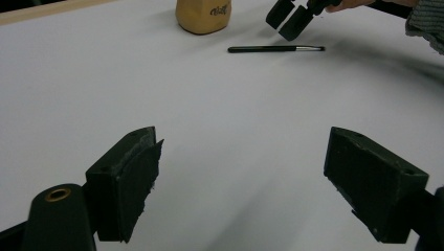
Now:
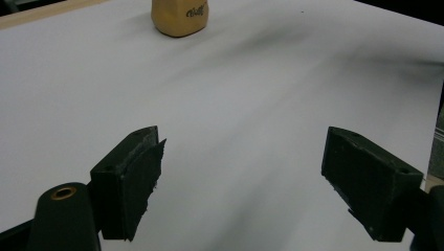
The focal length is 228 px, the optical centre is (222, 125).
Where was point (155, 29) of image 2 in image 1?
[178, 26]
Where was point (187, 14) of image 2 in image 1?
[211, 12]
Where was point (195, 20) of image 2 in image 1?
[218, 19]
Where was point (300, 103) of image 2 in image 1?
[314, 106]
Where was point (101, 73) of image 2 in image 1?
[125, 63]
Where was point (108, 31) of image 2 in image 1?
[134, 24]
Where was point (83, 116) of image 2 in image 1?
[107, 102]
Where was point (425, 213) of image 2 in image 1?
on the gripper
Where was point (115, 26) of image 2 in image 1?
[141, 20]
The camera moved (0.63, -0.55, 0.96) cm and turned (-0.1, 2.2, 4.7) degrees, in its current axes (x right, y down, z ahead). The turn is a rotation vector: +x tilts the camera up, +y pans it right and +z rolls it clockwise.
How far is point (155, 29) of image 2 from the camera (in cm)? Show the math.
Match in image 1: (178, 26)
Lens distortion: small
Without the rotation = (178, 26) rotated by (0.1, -2.2, -4.7) degrees = (161, 29)
Shift in x = 161 - 155 = 6 px, too small to triangulate
Depth ≈ 33.7 cm
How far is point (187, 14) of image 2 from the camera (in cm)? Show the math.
Match in image 1: (211, 12)
Lens distortion: small
Without the rotation = (211, 12) rotated by (0.1, -2.2, -4.7) degrees = (193, 13)
Shift in x = 193 - 187 = 6 px, too small to triangulate
Depth ≈ 30.7 cm
